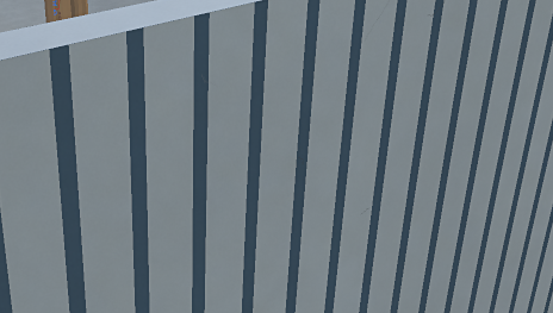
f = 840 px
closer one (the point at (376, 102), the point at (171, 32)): point at (171, 32)
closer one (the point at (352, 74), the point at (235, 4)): point at (235, 4)
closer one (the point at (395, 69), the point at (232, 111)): point at (232, 111)
